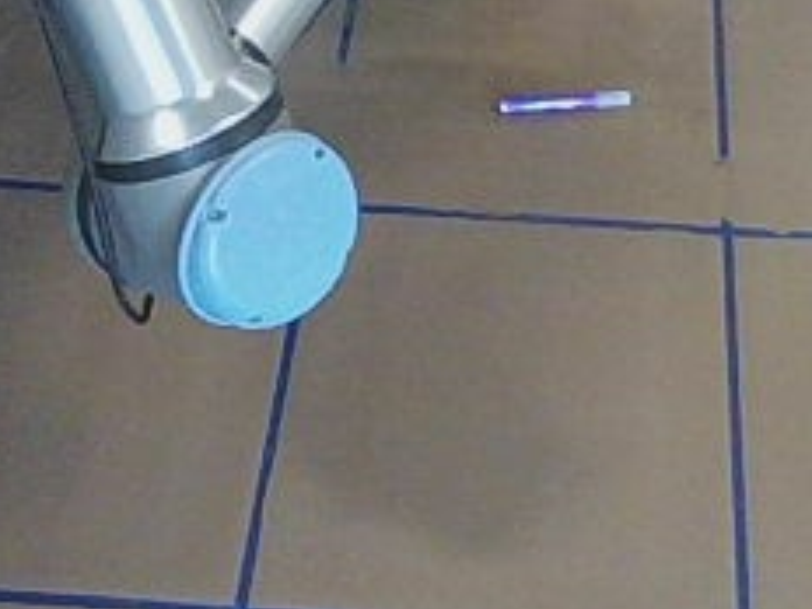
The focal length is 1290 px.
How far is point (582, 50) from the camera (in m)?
1.373
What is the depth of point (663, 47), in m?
1.374
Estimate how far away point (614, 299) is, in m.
1.192
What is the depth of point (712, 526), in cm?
106.5
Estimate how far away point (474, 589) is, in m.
1.032
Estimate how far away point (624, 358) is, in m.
1.154
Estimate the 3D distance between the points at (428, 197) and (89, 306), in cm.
33.4
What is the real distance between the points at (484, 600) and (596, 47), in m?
0.619
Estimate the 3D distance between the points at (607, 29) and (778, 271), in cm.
34.4
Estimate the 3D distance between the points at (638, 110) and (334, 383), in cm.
43.0
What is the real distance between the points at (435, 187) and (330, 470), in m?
0.314
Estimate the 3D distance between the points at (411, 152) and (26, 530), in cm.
50.3
